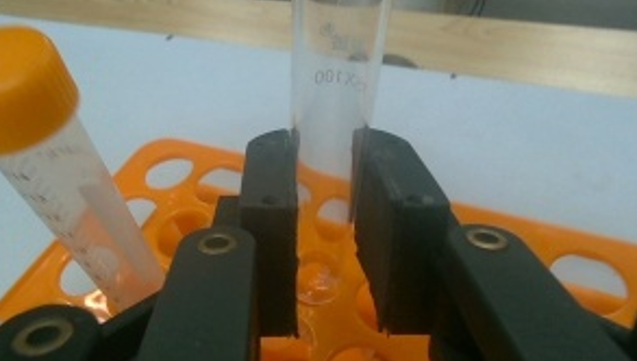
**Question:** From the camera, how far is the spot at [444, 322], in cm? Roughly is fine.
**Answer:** About 8 cm from the camera.

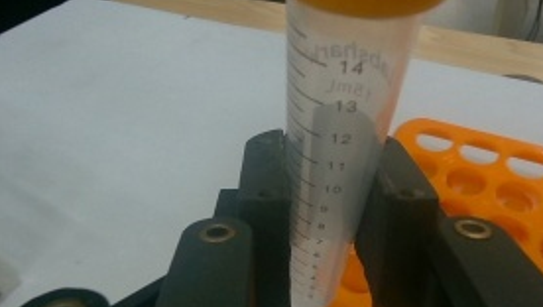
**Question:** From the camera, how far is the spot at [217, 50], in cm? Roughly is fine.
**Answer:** About 43 cm from the camera.

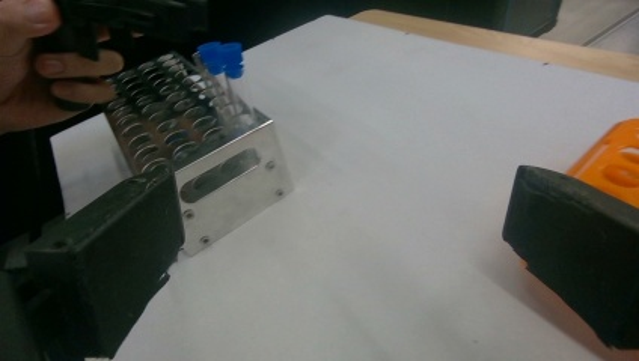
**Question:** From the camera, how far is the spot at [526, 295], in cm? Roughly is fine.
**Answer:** About 19 cm from the camera.

